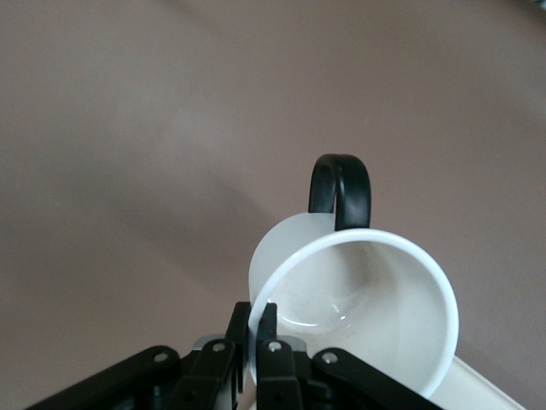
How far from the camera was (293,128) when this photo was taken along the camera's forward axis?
0.403 meters

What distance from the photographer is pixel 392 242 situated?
13.5cm

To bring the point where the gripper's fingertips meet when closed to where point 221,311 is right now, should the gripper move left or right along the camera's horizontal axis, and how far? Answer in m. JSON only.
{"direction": "left", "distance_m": 0.053}

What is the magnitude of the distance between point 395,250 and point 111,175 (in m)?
0.365

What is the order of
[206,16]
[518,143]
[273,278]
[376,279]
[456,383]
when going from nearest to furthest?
[273,278], [376,279], [456,383], [518,143], [206,16]

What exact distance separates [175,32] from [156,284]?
0.320 metres

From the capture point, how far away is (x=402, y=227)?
1.257ft

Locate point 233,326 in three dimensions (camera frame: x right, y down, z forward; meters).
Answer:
(-0.018, 0.049, 0.136)

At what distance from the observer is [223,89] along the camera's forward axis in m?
0.413

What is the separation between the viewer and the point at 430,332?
155mm

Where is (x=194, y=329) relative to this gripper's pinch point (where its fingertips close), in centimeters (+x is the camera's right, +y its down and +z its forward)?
(-8.4, 7.7, 21.7)

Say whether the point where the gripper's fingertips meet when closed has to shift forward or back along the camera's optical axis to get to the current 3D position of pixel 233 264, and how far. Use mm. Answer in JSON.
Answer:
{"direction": "forward", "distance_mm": 223}

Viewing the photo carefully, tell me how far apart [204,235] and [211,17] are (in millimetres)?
281

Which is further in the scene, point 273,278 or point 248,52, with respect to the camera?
point 248,52

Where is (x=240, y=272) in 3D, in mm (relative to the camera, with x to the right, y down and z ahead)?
(-42, 75, 386)

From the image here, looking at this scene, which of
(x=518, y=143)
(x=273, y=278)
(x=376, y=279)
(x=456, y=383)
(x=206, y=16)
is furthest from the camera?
(x=206, y=16)

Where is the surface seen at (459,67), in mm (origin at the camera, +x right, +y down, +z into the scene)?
(225, -172, 401)

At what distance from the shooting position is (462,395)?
35.7cm

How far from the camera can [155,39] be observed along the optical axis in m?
0.425

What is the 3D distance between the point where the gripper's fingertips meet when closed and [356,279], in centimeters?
7.3

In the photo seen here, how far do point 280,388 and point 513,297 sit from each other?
0.388 m

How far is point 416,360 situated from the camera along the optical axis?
0.516 ft

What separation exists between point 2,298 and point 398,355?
1.491ft

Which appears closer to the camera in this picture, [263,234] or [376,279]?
[376,279]

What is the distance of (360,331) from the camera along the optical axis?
0.194m

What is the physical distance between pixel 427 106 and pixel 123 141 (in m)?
0.377
